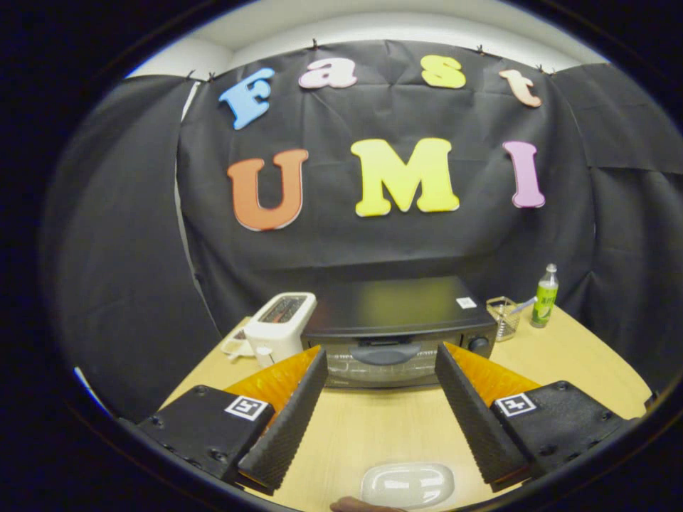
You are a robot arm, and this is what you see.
Out of the black toaster oven seen at (397, 321) and the green bottle seen at (545, 297), the one further from the camera is the green bottle.
Between the green bottle seen at (545, 297) and the white slot toaster seen at (279, 327), the distance is 64.9 centimetres.
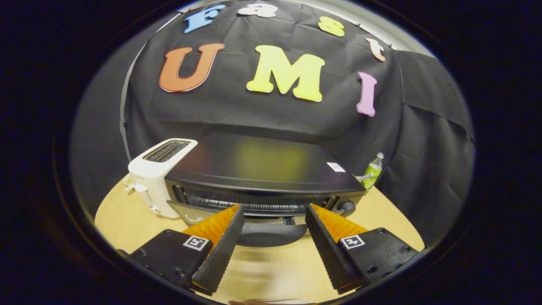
Out of point (290, 70) and the white slot toaster seen at (159, 178), the one further from the camera is point (290, 70).
Between point (225, 120) and point (189, 162), the distance is 36.8 centimetres.
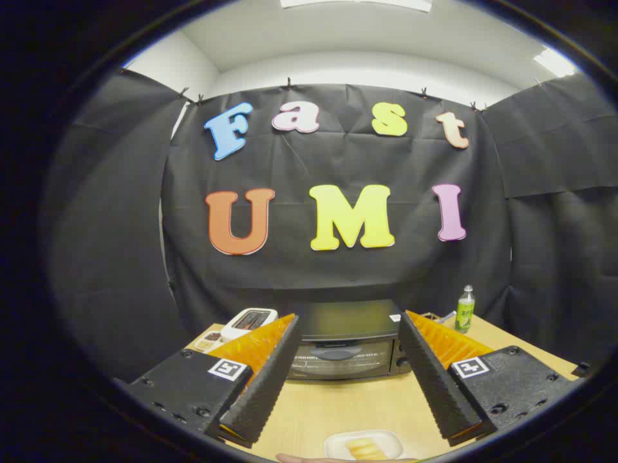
Out of the black toaster oven seen at (345, 341) and the small dish seen at (210, 339), the one further from the camera is the small dish.
Between the black toaster oven seen at (345, 341) and the small dish seen at (210, 339), the distance is 50.6 centimetres.
